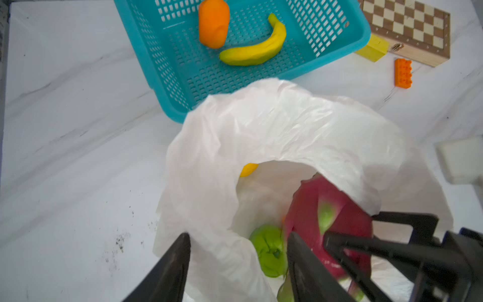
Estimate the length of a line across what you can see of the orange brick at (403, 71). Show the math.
Real size ≈ 6.6 cm
Edges: (403, 59), (403, 87)
Size in the image = 87 − 59 = 28 px
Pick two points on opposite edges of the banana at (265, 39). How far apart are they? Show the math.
Real size ≈ 13.2 cm
Edges: (233, 65), (284, 25)
Size in the image = √((284 − 233)² + (65 − 25)²) = 65 px
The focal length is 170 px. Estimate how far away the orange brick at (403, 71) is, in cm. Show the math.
Depth = focal length × real size / size in the image = 170 × 6.6 / 28 = 40.1 cm
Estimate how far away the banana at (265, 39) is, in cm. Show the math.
Depth = focal length × real size / size in the image = 170 × 13.2 / 65 = 34.5 cm
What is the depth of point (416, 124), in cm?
38.3
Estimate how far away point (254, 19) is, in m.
0.38
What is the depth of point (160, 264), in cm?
7.0
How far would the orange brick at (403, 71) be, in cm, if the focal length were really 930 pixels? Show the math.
Depth = focal length × real size / size in the image = 930 × 6.6 / 28 = 219.2 cm
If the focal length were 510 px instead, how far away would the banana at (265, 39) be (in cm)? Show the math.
Depth = focal length × real size / size in the image = 510 × 13.2 / 65 = 103.6 cm
